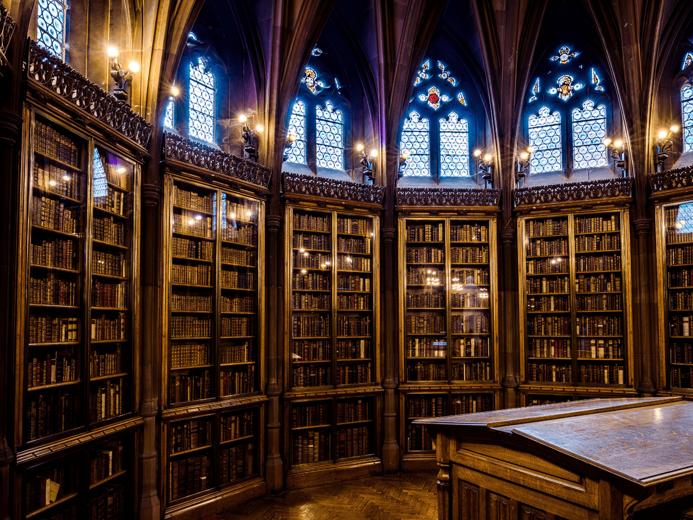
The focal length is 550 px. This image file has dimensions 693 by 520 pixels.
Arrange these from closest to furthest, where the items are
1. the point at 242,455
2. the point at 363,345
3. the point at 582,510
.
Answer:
the point at 582,510
the point at 242,455
the point at 363,345

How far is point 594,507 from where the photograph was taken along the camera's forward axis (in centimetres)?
286

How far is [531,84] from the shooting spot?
28.4 ft

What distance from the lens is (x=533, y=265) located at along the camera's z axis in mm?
7836

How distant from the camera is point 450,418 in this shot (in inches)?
152

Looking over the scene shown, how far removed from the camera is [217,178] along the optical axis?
619 centimetres

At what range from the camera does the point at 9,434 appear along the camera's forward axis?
12.4 ft

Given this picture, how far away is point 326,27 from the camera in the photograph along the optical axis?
789 cm

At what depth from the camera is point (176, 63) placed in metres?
5.70

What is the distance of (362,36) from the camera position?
7889mm

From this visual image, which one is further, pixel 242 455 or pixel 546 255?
pixel 546 255

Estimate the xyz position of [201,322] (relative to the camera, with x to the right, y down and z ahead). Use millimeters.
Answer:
(-1592, 687, 6061)

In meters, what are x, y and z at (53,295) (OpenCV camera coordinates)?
(-2.34, 0.28, 4.40)

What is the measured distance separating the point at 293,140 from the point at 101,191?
3267mm

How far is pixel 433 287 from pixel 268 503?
11.8 ft

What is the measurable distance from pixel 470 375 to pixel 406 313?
4.20ft

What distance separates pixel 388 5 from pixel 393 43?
500 mm

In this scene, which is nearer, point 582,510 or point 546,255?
point 582,510

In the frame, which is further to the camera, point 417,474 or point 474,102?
point 474,102

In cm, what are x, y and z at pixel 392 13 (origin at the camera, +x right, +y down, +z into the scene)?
(64, -339, 753)

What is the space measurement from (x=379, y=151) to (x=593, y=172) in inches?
128

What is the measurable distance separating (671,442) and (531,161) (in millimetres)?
5995

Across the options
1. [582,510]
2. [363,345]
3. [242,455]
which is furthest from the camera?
[363,345]
